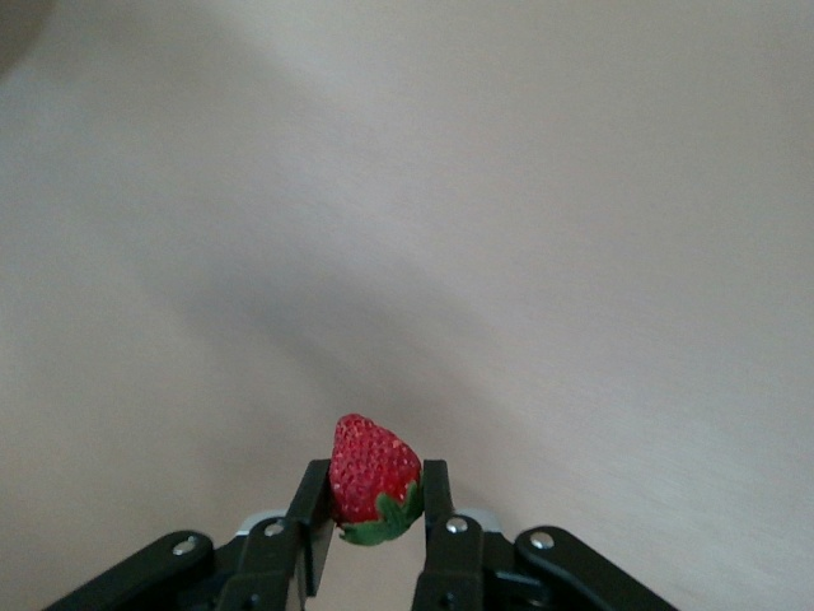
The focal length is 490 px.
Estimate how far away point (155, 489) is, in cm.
23.6
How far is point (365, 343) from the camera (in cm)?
23.1
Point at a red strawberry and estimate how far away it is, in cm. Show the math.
Pixel: (374, 474)
Edge pixels: (371, 421), (379, 542)
Size in pixels = sqrt((379 - 371)^2 + (542 - 421)^2) = 121 px
Physical size: about 3.6 cm
Distance = focal length * physical size / size in pixels = 490 * 3.6 / 121 = 14.6 cm
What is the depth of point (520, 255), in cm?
22.5
